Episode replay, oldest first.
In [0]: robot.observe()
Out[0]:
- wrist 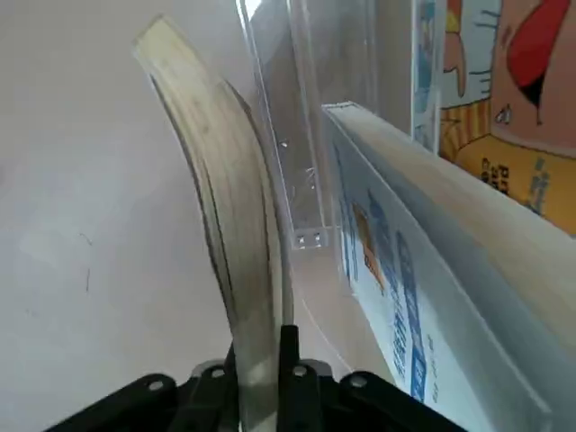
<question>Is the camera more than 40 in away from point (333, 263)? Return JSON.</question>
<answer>{"value": false}</answer>
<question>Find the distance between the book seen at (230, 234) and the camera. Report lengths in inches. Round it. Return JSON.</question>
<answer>{"value_in": 4}</answer>
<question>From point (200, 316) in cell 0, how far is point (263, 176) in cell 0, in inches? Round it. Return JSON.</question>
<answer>{"value_in": 18}</answer>
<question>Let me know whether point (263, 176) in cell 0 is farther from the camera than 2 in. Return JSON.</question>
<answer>{"value": true}</answer>
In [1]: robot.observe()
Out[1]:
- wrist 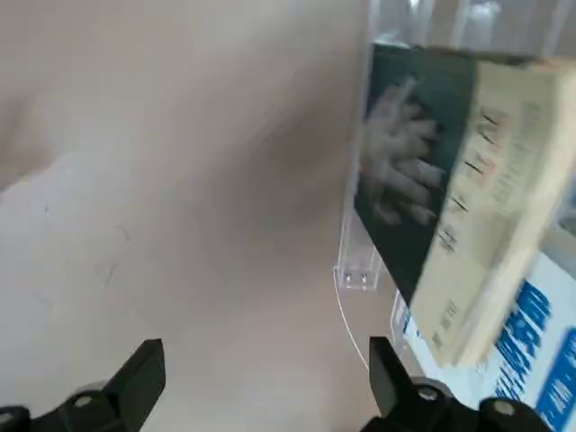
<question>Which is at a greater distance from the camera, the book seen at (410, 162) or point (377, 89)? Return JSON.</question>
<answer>{"value": "point (377, 89)"}</answer>
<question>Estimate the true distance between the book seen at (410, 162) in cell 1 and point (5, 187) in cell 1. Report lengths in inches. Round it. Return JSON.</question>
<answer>{"value_in": 18}</answer>
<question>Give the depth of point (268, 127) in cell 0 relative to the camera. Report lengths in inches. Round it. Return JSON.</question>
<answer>{"value_in": 14}</answer>
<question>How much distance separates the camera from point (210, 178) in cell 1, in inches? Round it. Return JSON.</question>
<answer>{"value_in": 15}</answer>
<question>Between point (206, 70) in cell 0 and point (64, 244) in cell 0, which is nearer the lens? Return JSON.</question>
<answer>{"value": "point (206, 70) in cell 0"}</answer>
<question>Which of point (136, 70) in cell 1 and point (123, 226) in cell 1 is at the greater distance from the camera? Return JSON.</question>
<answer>{"value": "point (123, 226) in cell 1"}</answer>
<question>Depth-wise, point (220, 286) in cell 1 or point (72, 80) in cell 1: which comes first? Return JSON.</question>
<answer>{"value": "point (72, 80) in cell 1"}</answer>
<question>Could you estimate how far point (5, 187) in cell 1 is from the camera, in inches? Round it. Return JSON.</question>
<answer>{"value_in": 16}</answer>
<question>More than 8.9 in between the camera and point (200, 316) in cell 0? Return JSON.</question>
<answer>{"value": true}</answer>
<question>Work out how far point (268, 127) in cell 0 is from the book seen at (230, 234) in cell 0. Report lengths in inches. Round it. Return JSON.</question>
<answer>{"value_in": 11}</answer>
